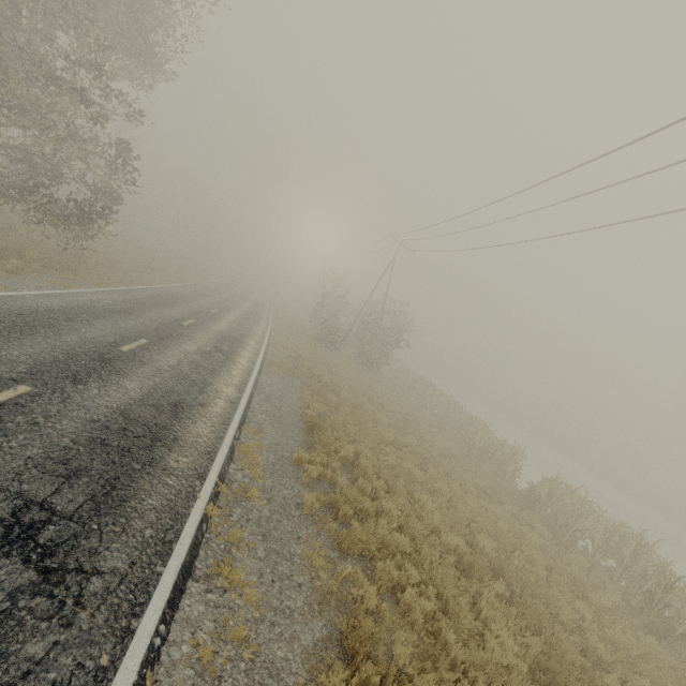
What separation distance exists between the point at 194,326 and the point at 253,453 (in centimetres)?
965

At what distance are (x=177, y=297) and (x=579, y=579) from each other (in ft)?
71.0

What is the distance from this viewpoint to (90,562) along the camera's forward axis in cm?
394

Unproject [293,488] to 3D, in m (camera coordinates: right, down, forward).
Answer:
(-1.12, 3.28, 7.74)

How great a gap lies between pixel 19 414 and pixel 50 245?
52.9 ft

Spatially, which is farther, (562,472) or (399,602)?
(562,472)

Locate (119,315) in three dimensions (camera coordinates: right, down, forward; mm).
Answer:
(-7977, -976, 12242)

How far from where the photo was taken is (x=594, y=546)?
40.4ft

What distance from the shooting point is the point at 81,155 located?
14.5 meters

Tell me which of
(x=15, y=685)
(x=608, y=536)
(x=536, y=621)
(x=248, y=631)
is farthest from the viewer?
(x=608, y=536)

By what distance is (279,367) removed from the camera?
56.1ft

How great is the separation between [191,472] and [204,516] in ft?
3.39

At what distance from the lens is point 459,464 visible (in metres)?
14.6

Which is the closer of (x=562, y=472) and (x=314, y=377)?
(x=314, y=377)

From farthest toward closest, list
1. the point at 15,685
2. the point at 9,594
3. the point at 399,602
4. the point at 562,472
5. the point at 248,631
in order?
the point at 562,472 → the point at 399,602 → the point at 248,631 → the point at 9,594 → the point at 15,685

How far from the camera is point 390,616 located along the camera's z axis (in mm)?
5594

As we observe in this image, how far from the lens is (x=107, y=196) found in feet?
53.6

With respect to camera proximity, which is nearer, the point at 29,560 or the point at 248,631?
the point at 29,560

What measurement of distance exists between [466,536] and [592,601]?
12.1ft

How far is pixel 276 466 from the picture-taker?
27.0 ft

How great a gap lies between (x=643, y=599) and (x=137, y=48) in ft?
89.5

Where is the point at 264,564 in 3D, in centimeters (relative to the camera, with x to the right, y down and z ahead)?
(-123, 346, 537)
